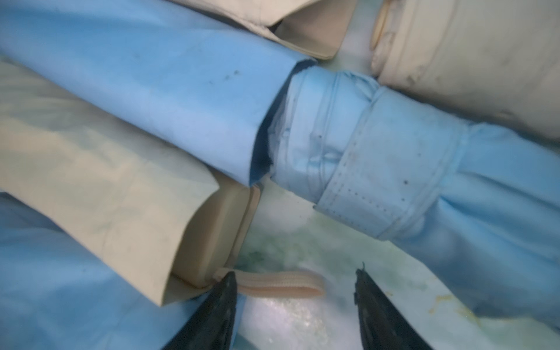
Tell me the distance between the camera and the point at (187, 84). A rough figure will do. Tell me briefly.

Depth: 8 centimeters.

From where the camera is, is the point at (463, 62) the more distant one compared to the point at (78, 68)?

no

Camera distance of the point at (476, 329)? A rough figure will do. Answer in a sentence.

The depth is 10 centimeters.

